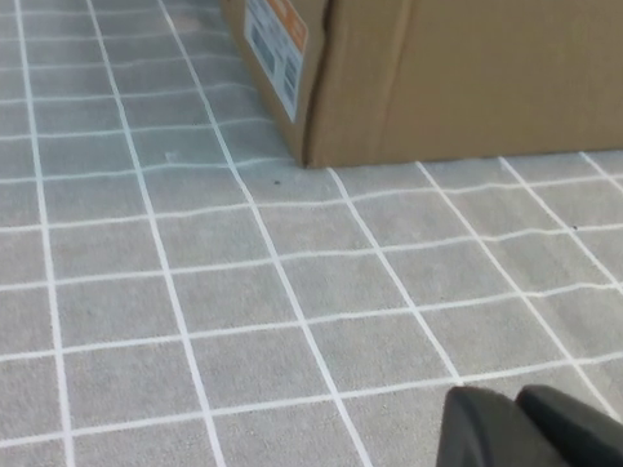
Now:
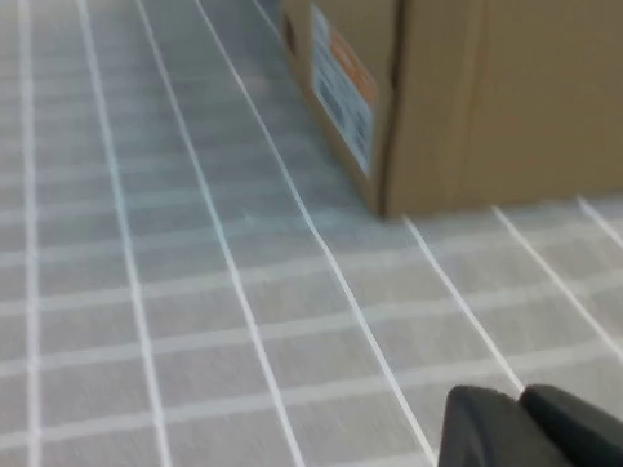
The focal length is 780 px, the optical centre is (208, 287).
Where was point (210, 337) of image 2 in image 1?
[121, 276]
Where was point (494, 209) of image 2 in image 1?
[416, 164]
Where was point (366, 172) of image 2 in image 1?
[293, 119]
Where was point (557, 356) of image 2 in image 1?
[469, 307]
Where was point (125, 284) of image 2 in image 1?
[34, 220]
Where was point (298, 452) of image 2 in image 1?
[203, 393]
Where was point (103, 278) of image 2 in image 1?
[11, 211]
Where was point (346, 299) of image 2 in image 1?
[263, 244]
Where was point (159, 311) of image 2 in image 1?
[68, 248]
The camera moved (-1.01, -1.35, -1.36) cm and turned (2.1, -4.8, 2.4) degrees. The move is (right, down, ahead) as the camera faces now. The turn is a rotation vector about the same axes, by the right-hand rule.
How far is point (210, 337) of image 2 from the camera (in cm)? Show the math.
Match in image 1: (121, 276)
Lens distortion: small
With the camera's turn undone = (121, 276) rotated by (-2.1, 4.8, -2.4) degrees = (187, 307)
Parallax in y = 307 - 337 = -30 px
Pixels from centre = 307 - 287 = 20 px
Depth = (focal length * move down - pixels from centre * move ahead) / parallax = (780 * (-1.35) - 20 * (-1.36)) / (-30) = (-1053 - (-27.2)) / (-30) = -1025.8 / (-30) = 34.2 cm
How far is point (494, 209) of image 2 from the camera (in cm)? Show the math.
Match in image 1: (416, 164)
Lens distortion: small
With the camera's turn undone = (416, 164) rotated by (-2.1, 4.8, -2.4) degrees = (481, 180)
Parallax in y = 180 - 209 = -29 px
Pixels from centre = 180 - 287 = -107 px
Depth = (focal length * move down - pixels from centre * move ahead) / parallax = (780 * (-1.35) - (-107) * (-1.36)) / (-29) = (-1053 - 145.52) / (-29) = -1198.52 / (-29) = 41.3 cm
